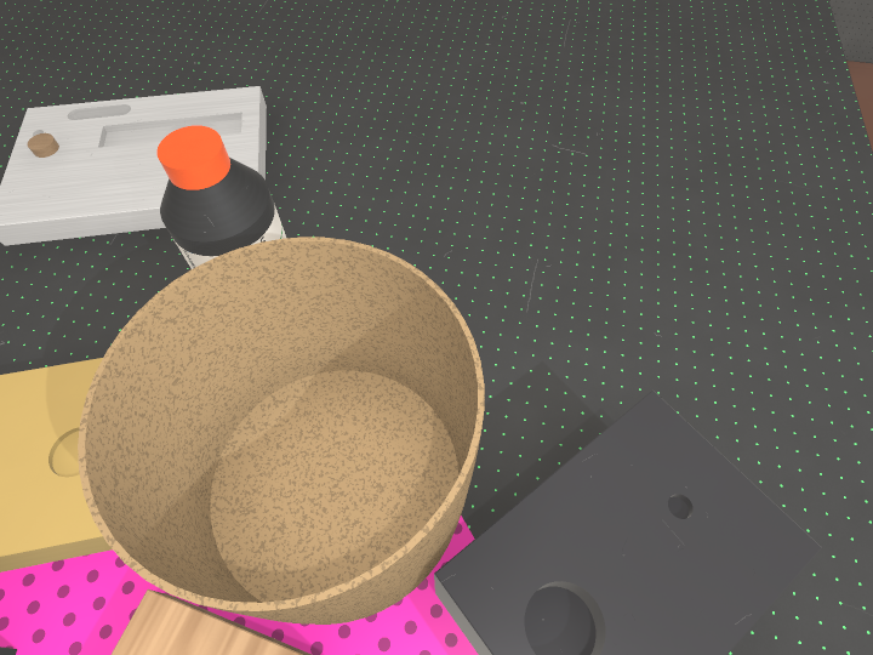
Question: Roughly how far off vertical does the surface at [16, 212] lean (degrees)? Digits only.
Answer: 90

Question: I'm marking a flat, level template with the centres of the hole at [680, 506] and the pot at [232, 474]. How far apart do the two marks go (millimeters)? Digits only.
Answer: 154

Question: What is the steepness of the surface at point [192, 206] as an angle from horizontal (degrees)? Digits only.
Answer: 57

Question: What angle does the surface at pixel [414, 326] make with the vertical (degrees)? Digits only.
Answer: 1

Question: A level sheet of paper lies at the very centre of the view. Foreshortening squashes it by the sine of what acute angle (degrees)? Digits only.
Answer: 59

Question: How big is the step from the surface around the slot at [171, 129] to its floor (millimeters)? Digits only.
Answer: 6

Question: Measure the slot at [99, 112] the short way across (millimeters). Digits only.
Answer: 13

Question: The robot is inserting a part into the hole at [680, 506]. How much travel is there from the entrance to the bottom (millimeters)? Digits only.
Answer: 5

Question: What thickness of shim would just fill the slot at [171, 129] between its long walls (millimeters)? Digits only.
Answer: 23

